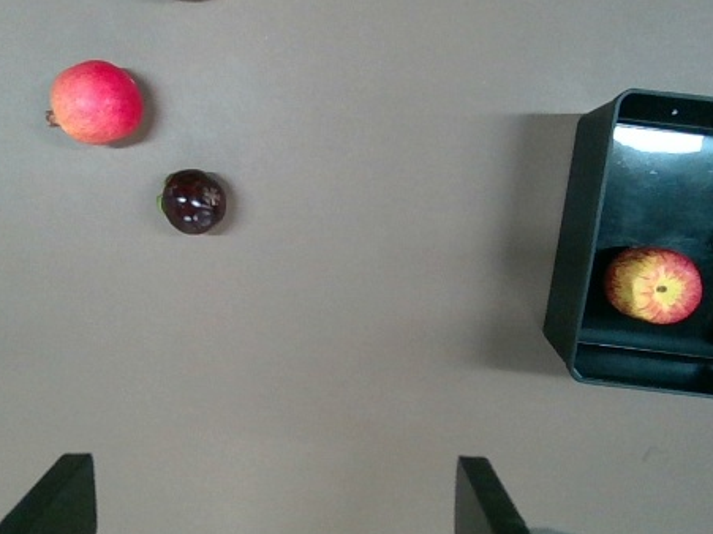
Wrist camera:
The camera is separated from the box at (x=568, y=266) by 56.6 cm.
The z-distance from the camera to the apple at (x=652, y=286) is 55.2 cm.
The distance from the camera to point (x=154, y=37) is 57.4 cm.
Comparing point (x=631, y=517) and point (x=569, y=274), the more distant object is point (x=631, y=517).
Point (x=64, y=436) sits 63.8 cm from the camera.
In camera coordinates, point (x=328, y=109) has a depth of 58.8 cm.
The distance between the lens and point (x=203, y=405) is 63.4 cm.
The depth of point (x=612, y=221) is 60.9 cm.
